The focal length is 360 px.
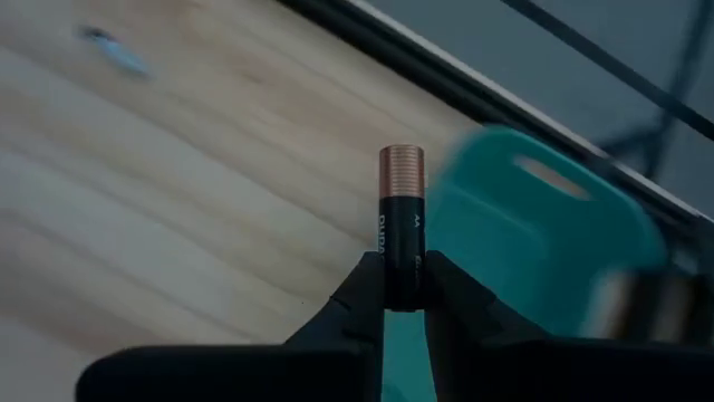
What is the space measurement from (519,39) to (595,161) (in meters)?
1.109

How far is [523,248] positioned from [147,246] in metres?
0.272

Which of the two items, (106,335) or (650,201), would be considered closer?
(106,335)

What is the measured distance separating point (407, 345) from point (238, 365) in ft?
0.791

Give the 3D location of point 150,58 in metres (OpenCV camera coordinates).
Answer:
(-0.149, -0.102, 0.256)

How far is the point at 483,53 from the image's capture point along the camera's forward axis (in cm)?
116.6

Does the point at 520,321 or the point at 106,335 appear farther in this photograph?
the point at 106,335

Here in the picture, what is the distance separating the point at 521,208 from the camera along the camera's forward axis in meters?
0.275

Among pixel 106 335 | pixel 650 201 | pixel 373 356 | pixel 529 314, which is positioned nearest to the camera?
pixel 373 356

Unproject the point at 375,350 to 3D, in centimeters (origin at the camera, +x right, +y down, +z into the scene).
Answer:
(0.3, 2.6, 6.4)

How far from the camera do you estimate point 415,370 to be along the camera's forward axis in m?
0.255

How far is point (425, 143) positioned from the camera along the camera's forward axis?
28.6 centimetres

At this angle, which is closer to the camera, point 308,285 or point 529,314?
point 308,285

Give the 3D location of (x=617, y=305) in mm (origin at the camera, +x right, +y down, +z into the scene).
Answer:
(211, 84, 297)

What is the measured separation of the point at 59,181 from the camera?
0.233 metres

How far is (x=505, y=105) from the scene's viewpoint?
0.936 ft

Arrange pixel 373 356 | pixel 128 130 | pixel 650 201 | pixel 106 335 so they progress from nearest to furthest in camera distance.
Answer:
pixel 373 356
pixel 106 335
pixel 128 130
pixel 650 201

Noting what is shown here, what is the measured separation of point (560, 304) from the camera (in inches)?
10.13

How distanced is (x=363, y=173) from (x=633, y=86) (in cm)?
142.7

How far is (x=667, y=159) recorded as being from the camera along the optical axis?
1.196 meters

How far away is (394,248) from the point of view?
101mm

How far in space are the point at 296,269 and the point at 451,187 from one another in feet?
0.431

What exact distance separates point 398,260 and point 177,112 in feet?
0.729
